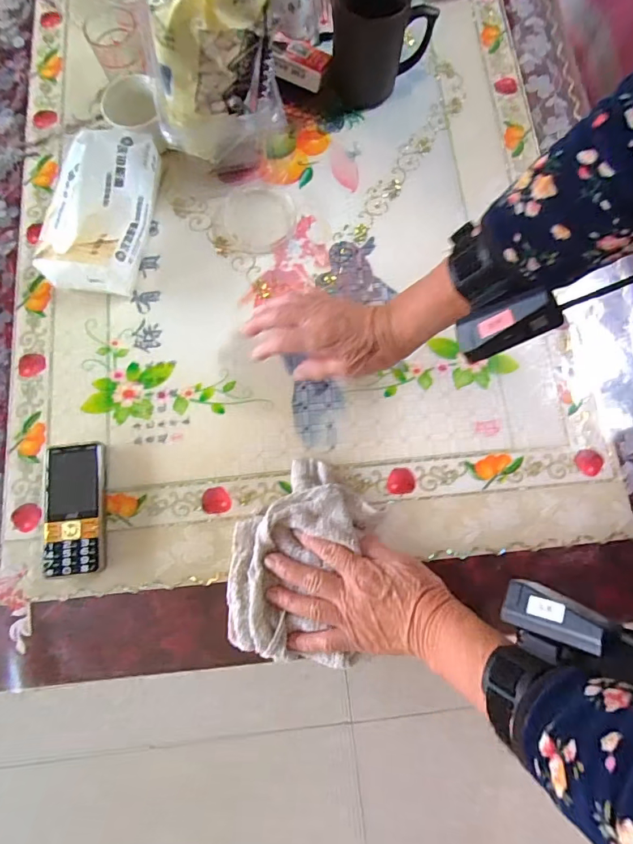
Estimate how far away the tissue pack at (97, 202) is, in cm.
48.6
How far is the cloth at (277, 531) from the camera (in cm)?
41.4
